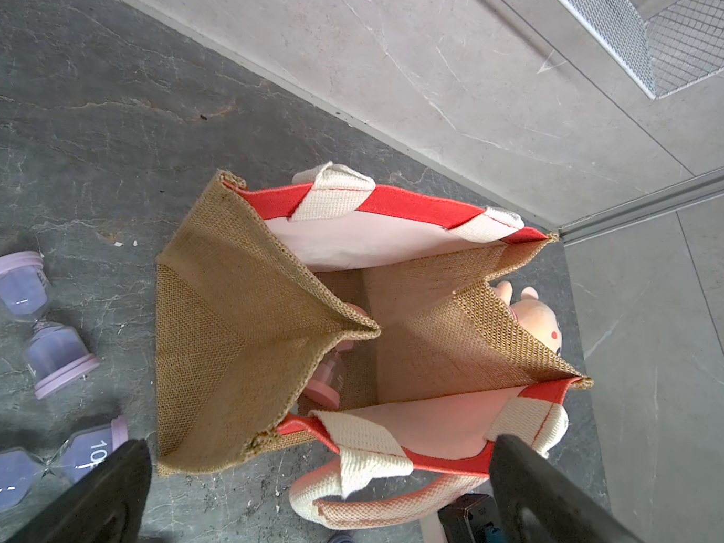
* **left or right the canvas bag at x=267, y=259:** Left
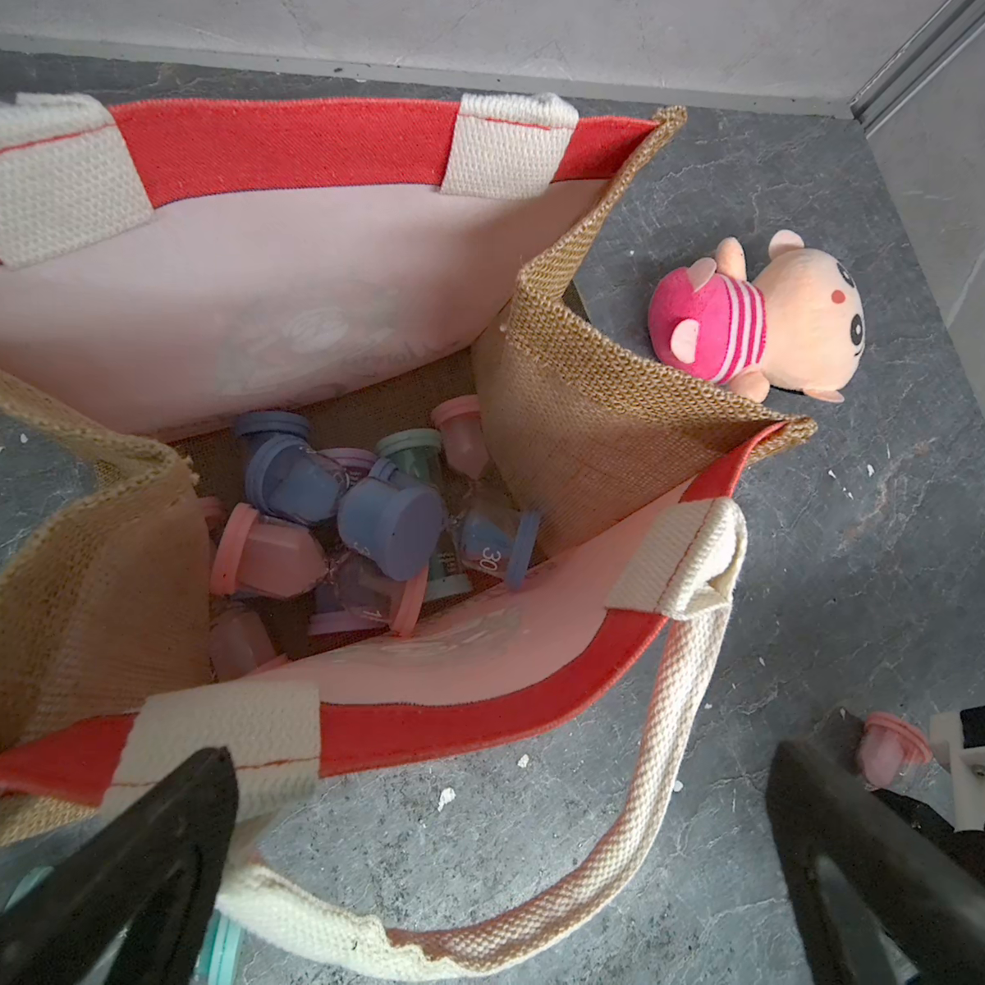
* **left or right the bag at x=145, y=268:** Left
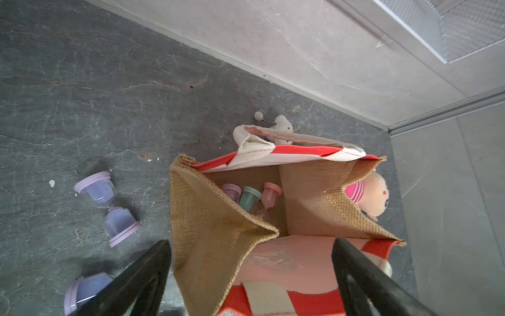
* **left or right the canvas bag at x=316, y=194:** Right
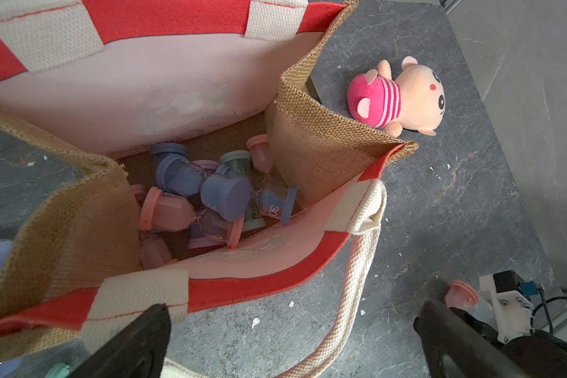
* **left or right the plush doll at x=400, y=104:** Right
